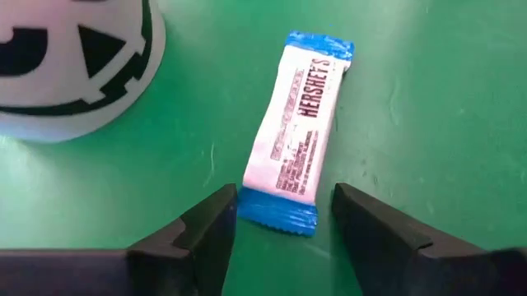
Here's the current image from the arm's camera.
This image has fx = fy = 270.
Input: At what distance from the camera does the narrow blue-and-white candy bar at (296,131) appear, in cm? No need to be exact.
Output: 11
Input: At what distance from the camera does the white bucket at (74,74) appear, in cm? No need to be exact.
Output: 10
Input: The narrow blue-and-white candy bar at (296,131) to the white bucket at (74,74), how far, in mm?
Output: 91
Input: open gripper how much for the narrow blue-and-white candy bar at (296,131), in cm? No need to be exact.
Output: 3
